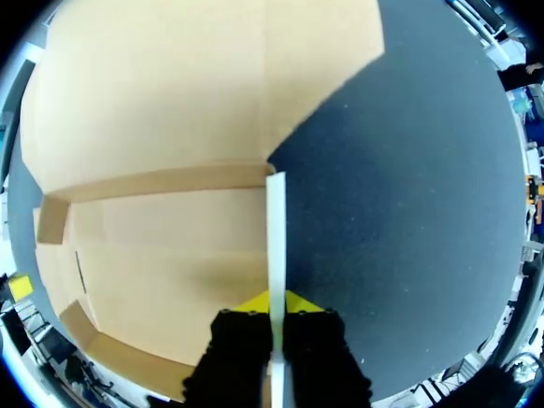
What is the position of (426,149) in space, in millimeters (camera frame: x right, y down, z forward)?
(109, -41, 104)

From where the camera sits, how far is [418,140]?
104mm

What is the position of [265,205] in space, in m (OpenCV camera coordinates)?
(-0.003, 0.001, 0.106)

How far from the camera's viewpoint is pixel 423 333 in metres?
0.105

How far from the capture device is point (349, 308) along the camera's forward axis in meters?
0.106

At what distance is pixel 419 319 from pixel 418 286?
0.037 m

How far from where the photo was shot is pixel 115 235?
10.8cm

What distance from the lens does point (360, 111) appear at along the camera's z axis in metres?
0.104

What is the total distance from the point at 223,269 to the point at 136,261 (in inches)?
2.60

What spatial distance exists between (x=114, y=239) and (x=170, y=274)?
0.055 m

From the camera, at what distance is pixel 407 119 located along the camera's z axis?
104 millimetres

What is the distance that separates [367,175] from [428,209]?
5.6cm

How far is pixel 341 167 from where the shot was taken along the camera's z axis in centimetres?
10.5

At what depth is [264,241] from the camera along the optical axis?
0.346 feet

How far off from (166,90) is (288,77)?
0.271ft

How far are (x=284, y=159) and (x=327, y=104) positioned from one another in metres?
0.045

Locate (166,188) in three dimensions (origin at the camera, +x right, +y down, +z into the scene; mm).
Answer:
(-65, -11, 108)

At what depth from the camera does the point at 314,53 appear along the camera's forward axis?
0.104m
